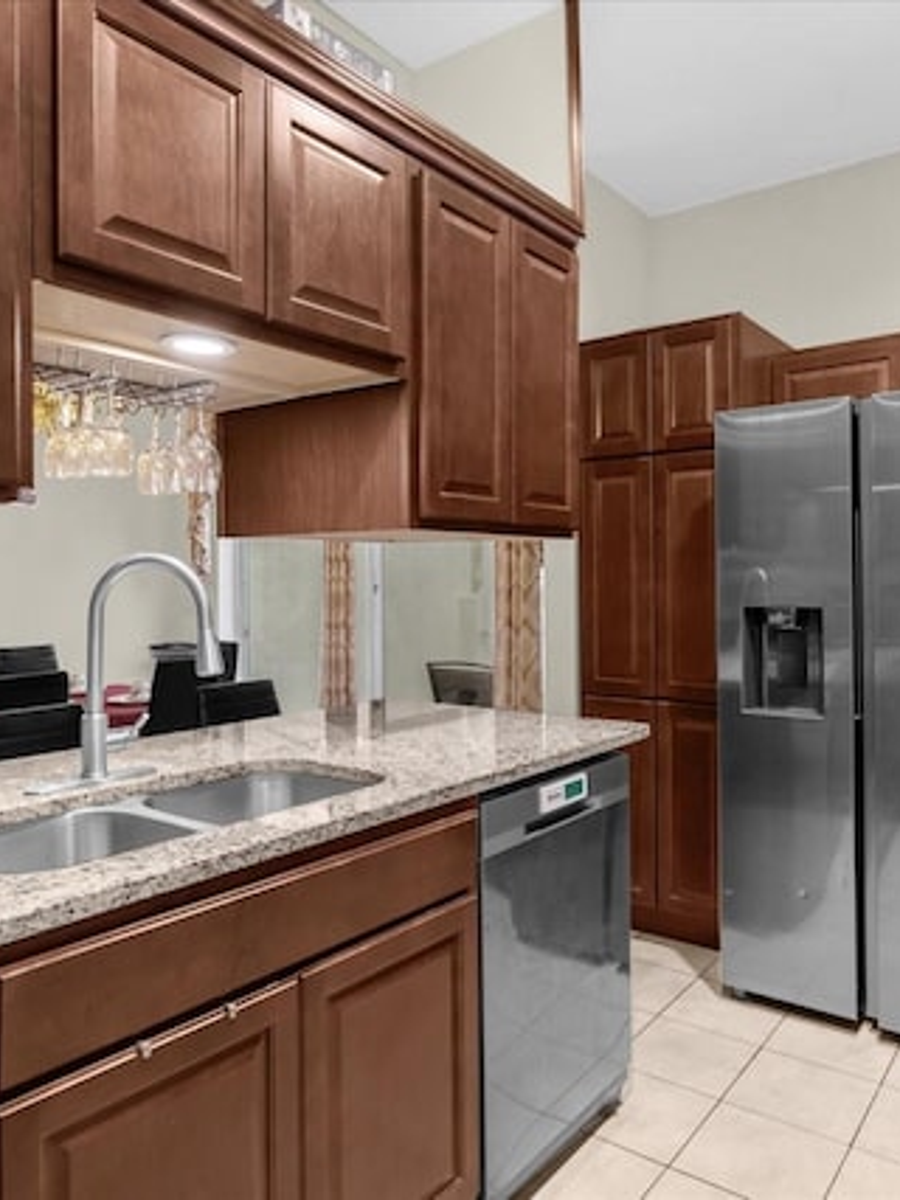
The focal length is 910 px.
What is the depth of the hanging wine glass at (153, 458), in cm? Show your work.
Endpoints: (155, 411), (155, 495)
True size ~ 21.9 cm
Size in the image = 495 - 411 = 84 px
Depth = focal length * true size / size in the image = 910 * 21.9 / 84 = 237.2 cm
